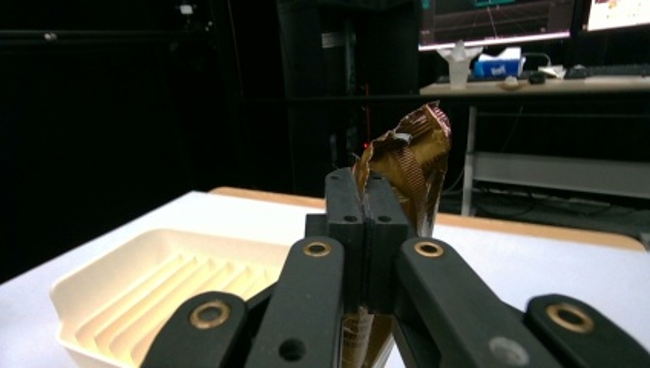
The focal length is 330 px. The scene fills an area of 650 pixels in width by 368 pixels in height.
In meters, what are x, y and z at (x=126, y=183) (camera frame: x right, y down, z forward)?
(-0.760, -0.002, 1.273)

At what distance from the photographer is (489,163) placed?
63.46 inches

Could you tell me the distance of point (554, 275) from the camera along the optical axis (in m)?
0.377

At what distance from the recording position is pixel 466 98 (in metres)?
1.043

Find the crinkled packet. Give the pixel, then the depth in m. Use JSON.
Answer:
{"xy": [410, 164], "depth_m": 0.113}

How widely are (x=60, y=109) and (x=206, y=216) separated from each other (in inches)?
32.05

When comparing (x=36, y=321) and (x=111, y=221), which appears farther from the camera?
(x=111, y=221)

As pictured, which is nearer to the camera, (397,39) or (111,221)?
(111,221)

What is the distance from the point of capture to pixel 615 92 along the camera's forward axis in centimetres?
88.0

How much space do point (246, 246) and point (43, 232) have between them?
1077 millimetres

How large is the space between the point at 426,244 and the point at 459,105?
109.8cm

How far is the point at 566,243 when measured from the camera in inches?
16.94

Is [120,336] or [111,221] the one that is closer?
[120,336]

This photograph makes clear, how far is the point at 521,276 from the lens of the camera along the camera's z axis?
0.381 meters

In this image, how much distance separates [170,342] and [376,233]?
4.8 cm

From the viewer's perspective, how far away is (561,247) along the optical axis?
0.422 metres

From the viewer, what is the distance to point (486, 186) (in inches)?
77.80

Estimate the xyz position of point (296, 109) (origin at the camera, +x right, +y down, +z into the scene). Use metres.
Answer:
(-0.129, -0.344, 1.551)
